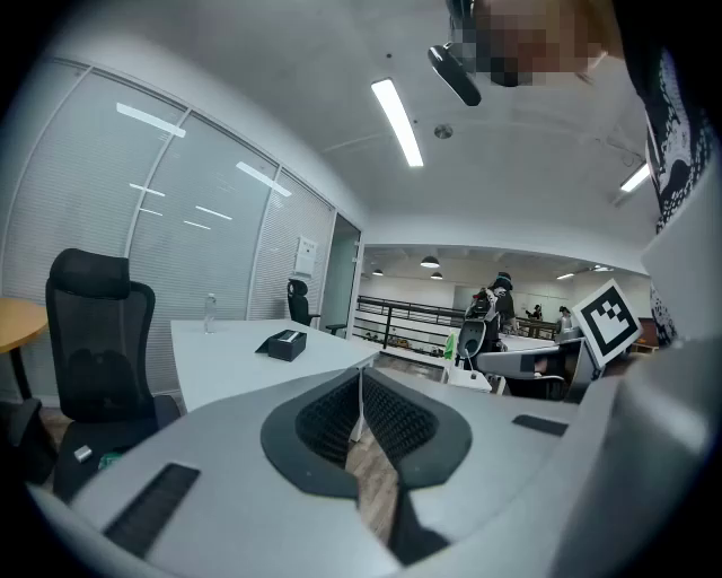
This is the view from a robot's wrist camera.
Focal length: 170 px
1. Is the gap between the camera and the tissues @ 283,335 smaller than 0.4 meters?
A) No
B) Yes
A)
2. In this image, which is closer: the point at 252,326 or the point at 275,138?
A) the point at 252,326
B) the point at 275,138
A)
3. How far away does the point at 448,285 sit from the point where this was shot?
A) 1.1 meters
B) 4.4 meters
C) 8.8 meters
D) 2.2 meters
B)
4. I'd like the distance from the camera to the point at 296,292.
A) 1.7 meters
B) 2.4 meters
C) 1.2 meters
A)
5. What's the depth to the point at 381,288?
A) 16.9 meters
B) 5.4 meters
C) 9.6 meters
B)
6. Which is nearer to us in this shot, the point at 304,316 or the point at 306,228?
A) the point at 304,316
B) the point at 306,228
A)
